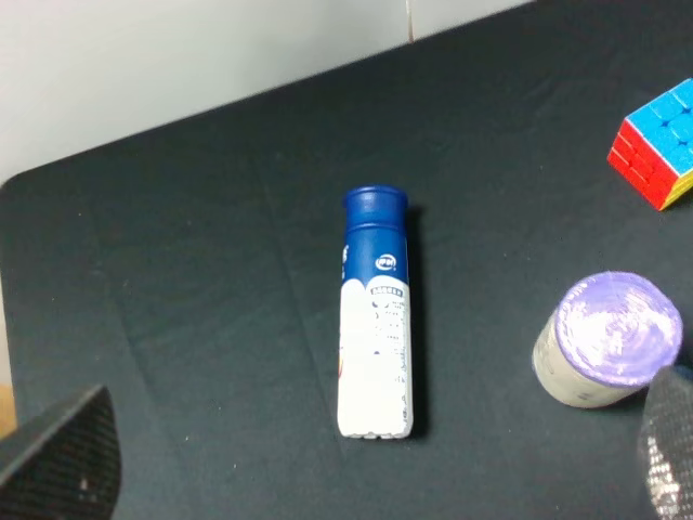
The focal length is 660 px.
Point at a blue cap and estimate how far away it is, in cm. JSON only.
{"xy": [374, 206], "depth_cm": 47.4}
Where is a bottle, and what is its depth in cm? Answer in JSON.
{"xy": [374, 395], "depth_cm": 42.9}
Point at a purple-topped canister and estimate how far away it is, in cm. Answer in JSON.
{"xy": [614, 329], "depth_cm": 35.5}
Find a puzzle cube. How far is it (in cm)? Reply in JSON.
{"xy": [651, 152], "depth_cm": 45.7}
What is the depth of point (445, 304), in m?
0.49
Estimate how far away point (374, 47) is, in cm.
57.7
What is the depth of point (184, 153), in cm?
56.9
